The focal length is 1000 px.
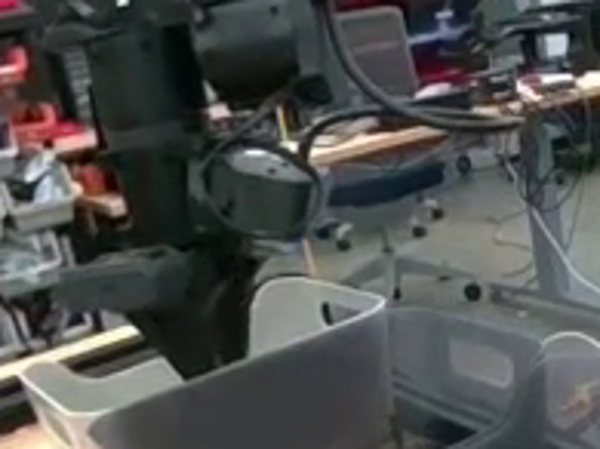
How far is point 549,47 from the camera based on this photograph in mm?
3552

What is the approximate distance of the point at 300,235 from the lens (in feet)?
1.798

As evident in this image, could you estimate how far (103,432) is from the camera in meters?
0.499

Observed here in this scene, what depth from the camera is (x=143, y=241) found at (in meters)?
0.552

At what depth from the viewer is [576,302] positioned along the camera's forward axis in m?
2.703

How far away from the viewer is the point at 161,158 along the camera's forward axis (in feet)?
1.778

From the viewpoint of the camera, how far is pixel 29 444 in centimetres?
72.5

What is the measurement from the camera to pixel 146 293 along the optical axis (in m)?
0.499

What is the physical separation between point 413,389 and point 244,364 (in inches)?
4.21

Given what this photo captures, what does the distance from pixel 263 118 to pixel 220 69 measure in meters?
0.045

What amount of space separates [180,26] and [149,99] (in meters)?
0.042

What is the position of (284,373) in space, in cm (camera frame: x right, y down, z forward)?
(-0.7, 8.3, 55.2)

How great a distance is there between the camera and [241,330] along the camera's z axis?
0.590 m

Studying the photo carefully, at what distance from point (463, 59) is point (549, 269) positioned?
0.914m

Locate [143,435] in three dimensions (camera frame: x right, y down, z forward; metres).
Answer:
(-0.078, 0.107, 0.510)

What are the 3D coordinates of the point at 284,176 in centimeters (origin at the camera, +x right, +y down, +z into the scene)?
(-0.6, -2.4, 53.7)

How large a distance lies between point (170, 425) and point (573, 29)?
3432 millimetres
